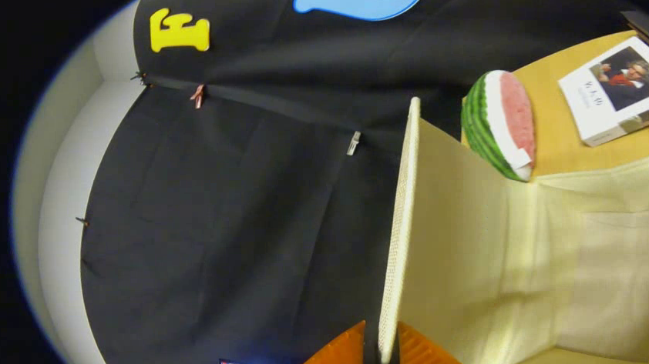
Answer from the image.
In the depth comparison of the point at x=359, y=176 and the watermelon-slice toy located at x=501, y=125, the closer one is the watermelon-slice toy located at x=501, y=125.
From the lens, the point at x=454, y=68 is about 61.6cm away.
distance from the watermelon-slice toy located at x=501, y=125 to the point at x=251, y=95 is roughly 85.9cm
